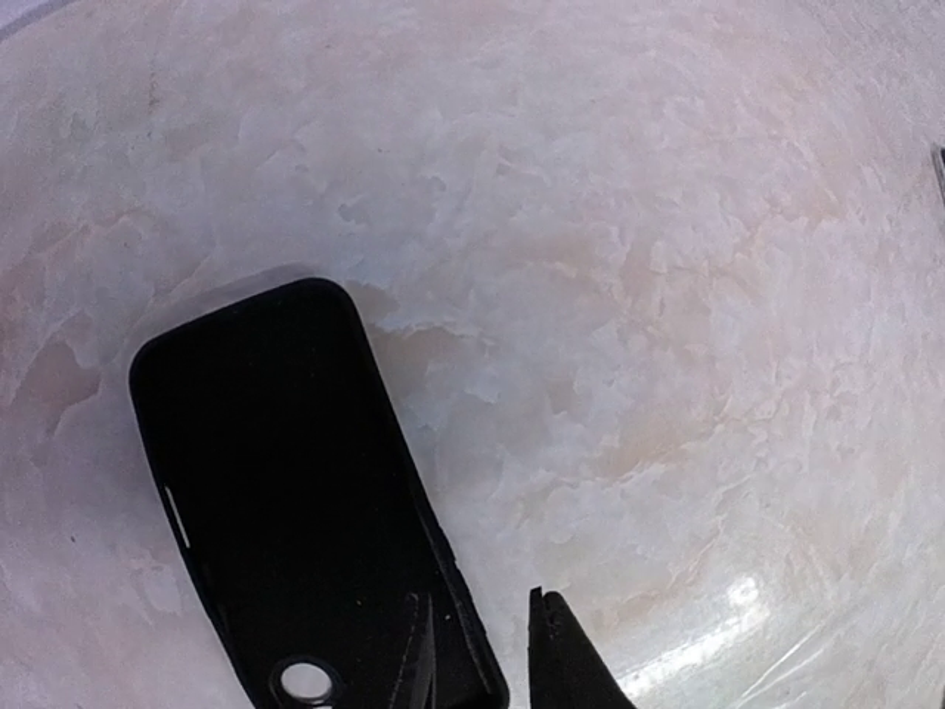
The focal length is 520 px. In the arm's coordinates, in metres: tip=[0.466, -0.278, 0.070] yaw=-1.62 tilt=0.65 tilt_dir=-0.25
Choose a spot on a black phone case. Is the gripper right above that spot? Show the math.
Black phone case: at (306, 531)
Going straight down, the gripper lands at: (451, 556)
Gap right in the image ≈ -0.043 m
Gap up in the image ≈ 0.009 m
Image right, in the arm's axes = (cos(yaw), sin(yaw)) = (cos(-1.62), sin(-1.62)) = (-0.049, -0.999)
Image up, in the arm's axes = (-sin(yaw), cos(yaw)) = (0.999, -0.049)
Move = gap right × image right + gap up × image up = -0.043 × (-0.049, -0.999) + 0.009 × (0.999, -0.049) = (0.011, 0.043) m
Goal = tip + move = (0.466, -0.278) + (0.011, 0.043) = (0.477, -0.235) m
Length of the move = √(0.011² + 0.043²) = 0.044 m
Lined up (within 0.02 m)? 0.044 ≥ 0.02, so no
